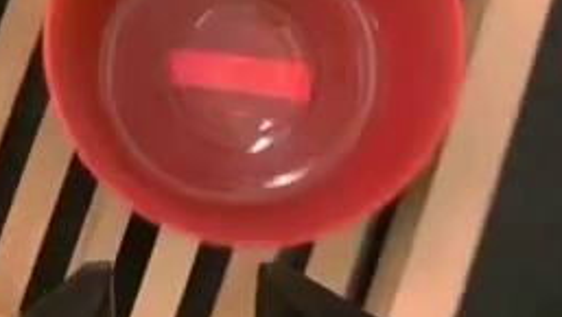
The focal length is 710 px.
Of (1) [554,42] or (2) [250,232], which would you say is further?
(1) [554,42]

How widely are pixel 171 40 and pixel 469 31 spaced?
0.104 metres

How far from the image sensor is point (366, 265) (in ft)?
0.874

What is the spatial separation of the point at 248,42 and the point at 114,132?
5.5cm

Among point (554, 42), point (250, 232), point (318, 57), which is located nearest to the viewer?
point (250, 232)

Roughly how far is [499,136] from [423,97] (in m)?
0.054

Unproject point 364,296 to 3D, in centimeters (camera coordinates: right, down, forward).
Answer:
(2.8, 4.9, 26.6)

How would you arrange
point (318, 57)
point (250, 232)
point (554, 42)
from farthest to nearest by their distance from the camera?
point (554, 42) > point (318, 57) > point (250, 232)

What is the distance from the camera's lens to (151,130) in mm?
237

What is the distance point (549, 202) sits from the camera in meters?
0.286

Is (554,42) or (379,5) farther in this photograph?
(554,42)

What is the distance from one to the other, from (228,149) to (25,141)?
76 mm

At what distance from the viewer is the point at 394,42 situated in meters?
0.228

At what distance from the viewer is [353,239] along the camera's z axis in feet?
0.849

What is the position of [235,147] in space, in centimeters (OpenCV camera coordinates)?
(-1.6, -0.4, 24.2)

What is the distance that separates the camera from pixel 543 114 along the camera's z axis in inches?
11.35

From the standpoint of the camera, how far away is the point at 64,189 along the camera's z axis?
0.250 metres

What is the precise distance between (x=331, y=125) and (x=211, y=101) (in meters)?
0.040

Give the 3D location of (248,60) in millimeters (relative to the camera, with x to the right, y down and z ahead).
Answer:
(-12, -33, 245)

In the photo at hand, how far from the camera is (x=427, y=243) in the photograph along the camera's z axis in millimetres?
255

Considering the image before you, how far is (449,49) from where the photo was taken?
0.692ft

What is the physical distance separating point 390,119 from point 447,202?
0.047 meters
